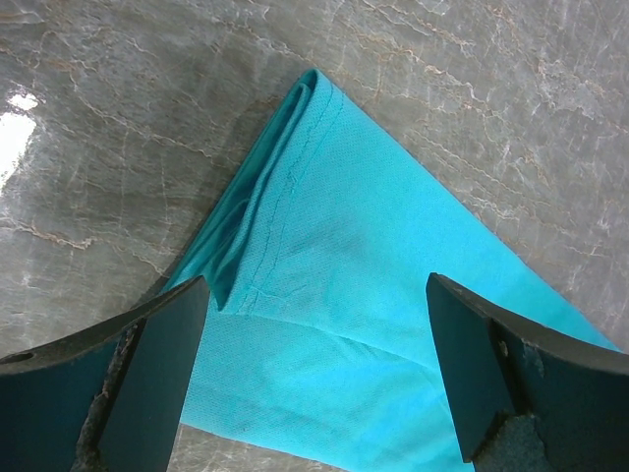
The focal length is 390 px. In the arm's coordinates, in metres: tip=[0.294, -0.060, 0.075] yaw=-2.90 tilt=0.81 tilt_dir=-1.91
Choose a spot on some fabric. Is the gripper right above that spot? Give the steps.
Fabric: pixel (319, 246)
Going straight down, the gripper lands at: (272, 258)
Error right in the image ≈ 0.030 m
Error up in the image ≈ 0.001 m
Image right, in the arm's axes = (cos(yaw), sin(yaw)) = (cos(-2.90), sin(-2.90)) = (-0.971, -0.239)
Image up, in the arm's axes = (-sin(yaw), cos(yaw)) = (0.239, -0.971)
Move = error right × image right + error up × image up = 0.030 × (-0.971, -0.239) + 0.001 × (0.239, -0.971) = (-0.029, -0.008) m
Target = tip + move = (0.294, -0.060) + (-0.029, -0.008) = (0.265, -0.068) m
Distance to move = √((-0.029)² + (-0.008)²) = 0.030 m
Lined up (within 0.02 m)? 0.030 ≥ 0.02, so no
